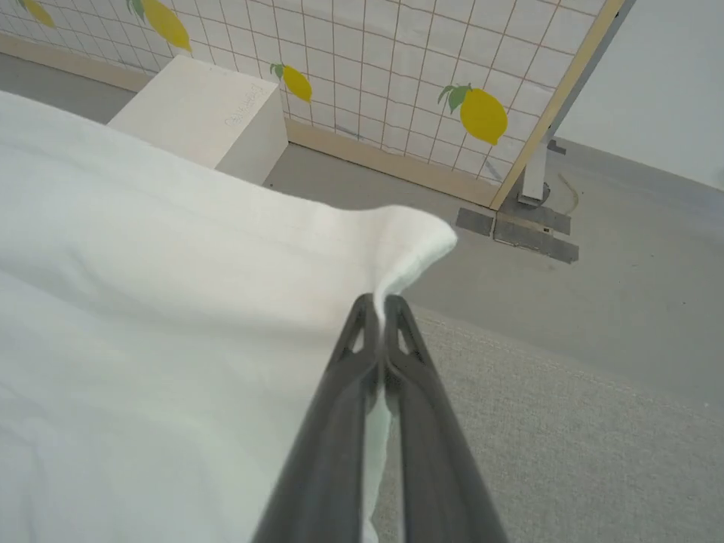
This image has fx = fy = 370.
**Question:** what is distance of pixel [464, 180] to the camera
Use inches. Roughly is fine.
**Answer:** 29 in

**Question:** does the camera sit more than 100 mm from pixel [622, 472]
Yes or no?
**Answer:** yes

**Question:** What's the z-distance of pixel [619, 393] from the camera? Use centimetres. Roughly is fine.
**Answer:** 27 cm

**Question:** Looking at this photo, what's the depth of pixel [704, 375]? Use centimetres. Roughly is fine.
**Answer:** 61 cm

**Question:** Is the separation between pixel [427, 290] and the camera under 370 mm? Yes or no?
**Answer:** no

